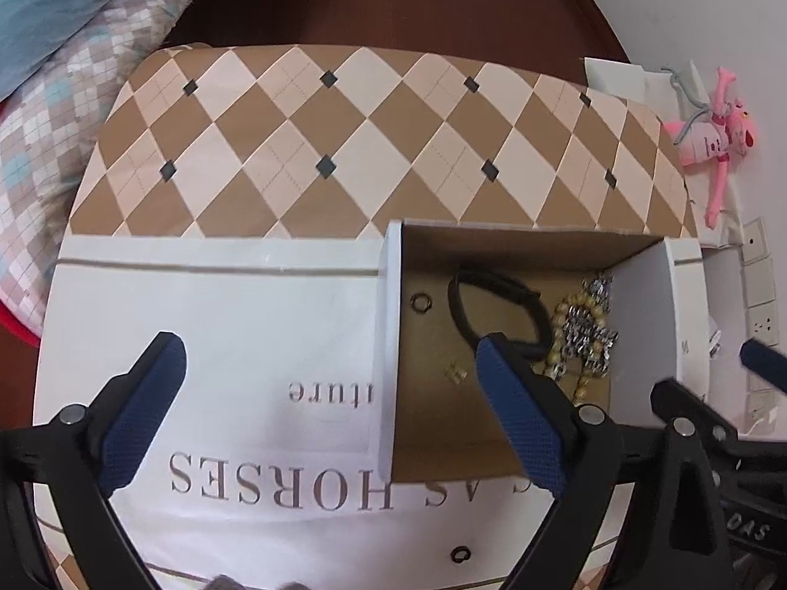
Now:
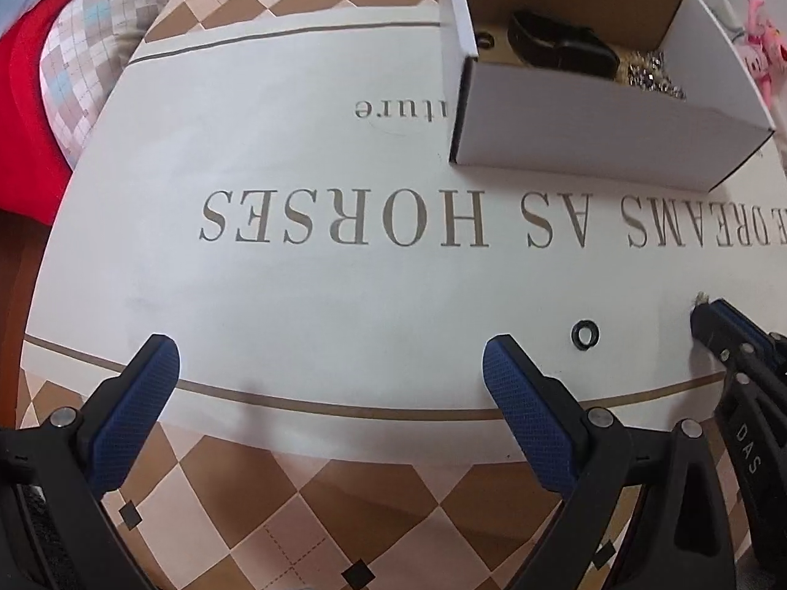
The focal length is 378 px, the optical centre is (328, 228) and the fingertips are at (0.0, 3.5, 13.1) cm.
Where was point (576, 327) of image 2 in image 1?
[454, 550]
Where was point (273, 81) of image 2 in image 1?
[212, 336]
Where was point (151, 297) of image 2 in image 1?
[141, 522]
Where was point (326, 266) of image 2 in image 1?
[272, 522]
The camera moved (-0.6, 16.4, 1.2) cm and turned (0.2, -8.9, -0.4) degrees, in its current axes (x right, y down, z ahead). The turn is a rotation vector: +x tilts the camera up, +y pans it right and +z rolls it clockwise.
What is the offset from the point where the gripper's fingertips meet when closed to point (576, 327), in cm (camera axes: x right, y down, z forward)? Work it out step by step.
Match in image 1: (454, 550)
Lens distortion: too large to triangulate
Estimated depth ≈ 13.8 cm
Right of the camera ≈ 11.1 cm
Down from the camera ≈ 4.4 cm
Offset = (right, down, depth) − fingertips = (11.1, 4.4, 13.8) − (0.0, 3.5, 13.1) = (11.1, 0.9, 0.7) cm
Between the fingers? no
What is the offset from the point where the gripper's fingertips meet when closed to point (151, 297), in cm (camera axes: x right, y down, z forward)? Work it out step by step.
Match in image 1: (141, 522)
Lens distortion: too large to triangulate
Estimated depth ≈ 18.1 cm
Right of the camera ≈ -9.3 cm
Down from the camera ≈ 3.6 cm
Offset = (right, down, depth) − fingertips = (-9.3, 3.6, 18.1) − (0.0, 3.5, 13.1) = (-9.3, 0.1, 5.0) cm
Between the fingers? no
